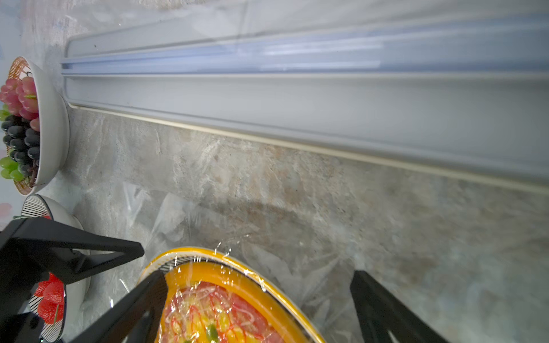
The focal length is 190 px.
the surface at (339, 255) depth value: 12.0 cm
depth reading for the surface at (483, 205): 8.9 cm
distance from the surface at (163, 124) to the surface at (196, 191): 7.6 cm
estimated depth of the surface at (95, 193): 27.2 cm
